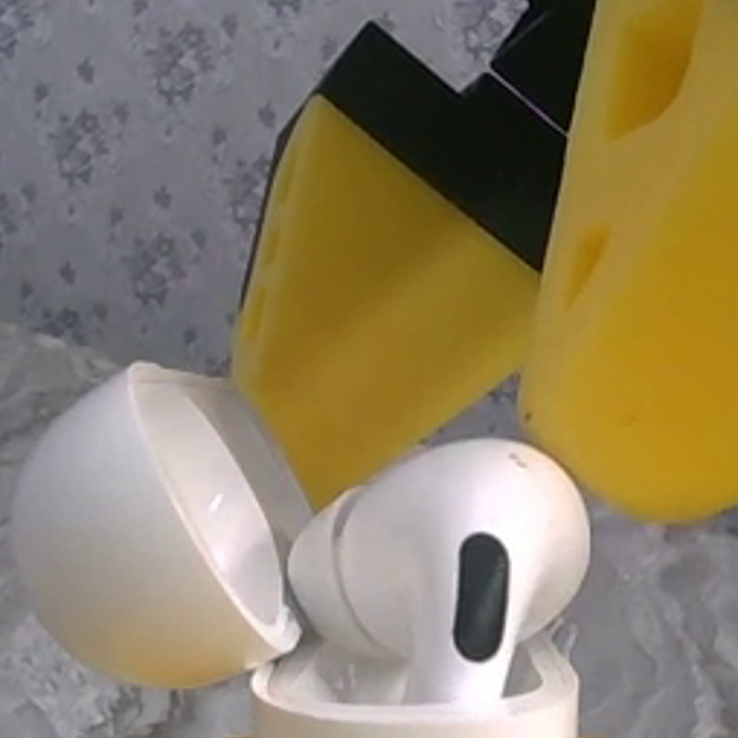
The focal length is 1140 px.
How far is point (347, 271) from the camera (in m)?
0.179
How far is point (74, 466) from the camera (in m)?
0.081
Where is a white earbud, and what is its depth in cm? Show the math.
Position in the image: (448, 559)
Opposite edges: (369, 657), (527, 446)
Size in the image = √((527 − 369)² + (657 − 446)²) = 264 px
Real size ≈ 1.7 cm
Distance from the camera = focal length × real size / size in the image = 1140 × 1.7 / 264 = 7.3 cm
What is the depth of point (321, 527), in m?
0.076
